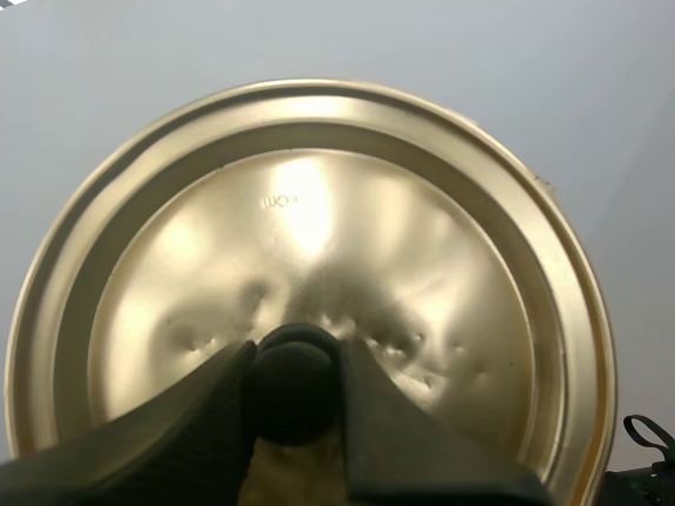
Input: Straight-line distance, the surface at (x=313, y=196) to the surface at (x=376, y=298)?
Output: Around 1.5 in.
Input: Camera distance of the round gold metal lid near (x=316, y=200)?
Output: The round gold metal lid near (x=316, y=200) sits about 5.7 in away.
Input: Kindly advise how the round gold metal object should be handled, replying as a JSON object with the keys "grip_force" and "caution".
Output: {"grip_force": "gentle", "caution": "The thin metal is already dented, so avoid pressing on it and keep it level when lifting."}
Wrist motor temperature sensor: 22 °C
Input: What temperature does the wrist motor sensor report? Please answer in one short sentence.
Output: The wrist motor sensor reports a temperature of 22 °C.
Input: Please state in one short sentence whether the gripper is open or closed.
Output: The gripper is partly open, with its fingers apart.
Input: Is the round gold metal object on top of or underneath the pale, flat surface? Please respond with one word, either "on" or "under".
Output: On
